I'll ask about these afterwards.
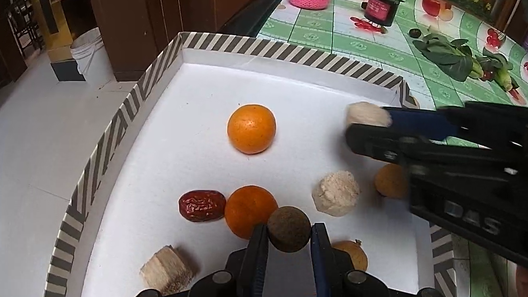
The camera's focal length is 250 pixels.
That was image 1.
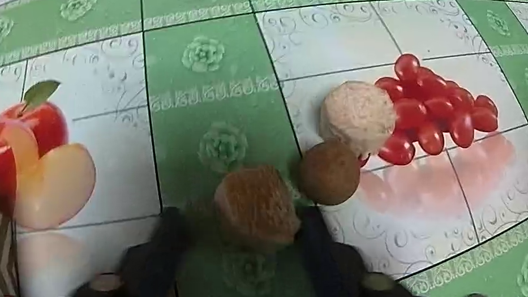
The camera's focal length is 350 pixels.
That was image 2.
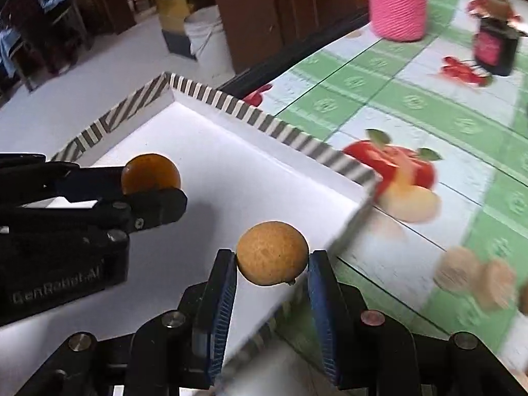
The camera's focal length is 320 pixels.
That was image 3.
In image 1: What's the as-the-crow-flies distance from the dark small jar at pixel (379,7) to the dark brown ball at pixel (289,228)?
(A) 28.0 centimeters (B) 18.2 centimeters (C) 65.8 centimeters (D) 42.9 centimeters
(D) 42.9 centimeters
